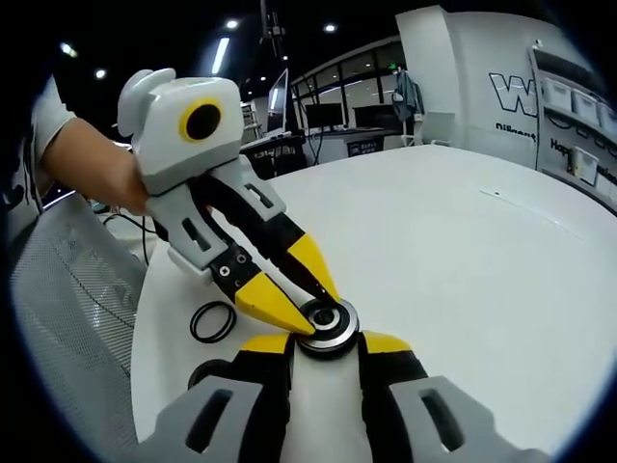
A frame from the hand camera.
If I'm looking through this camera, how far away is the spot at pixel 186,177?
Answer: 10.6 cm
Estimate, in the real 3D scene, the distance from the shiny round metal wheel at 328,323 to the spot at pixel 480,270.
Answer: 15.1 cm
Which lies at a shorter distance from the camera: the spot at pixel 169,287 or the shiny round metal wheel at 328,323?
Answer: the shiny round metal wheel at 328,323
